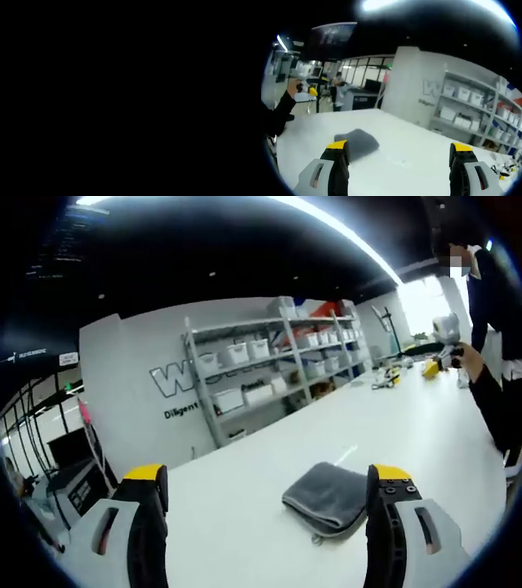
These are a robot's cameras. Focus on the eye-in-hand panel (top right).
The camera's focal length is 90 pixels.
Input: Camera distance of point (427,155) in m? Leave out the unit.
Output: 0.43
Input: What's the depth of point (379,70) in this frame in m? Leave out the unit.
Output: 4.04
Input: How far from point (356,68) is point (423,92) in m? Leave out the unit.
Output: 4.21
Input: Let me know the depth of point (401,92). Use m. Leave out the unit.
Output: 2.83
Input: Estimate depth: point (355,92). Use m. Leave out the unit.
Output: 2.27
